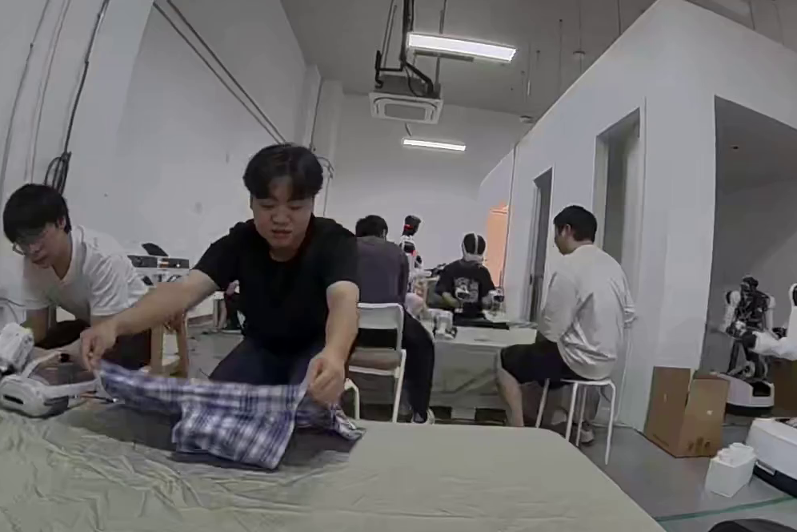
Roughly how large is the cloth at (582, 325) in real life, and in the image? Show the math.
True span ≈ 56.8 cm
Edge pixels: (568, 365), (608, 254)
Span in the image = √((608 - 568)² + (365 - 254)²) = 118 px
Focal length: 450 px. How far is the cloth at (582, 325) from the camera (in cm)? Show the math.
Depth = focal length × true span / span in the image = 450 × 56.8 / 118 = 216.6 cm
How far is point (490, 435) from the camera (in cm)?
110.4
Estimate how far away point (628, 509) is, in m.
0.722
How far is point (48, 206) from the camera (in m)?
0.970
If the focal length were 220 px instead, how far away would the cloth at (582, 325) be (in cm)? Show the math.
Depth = focal length × true span / span in the image = 220 × 56.8 / 118 = 105.9 cm
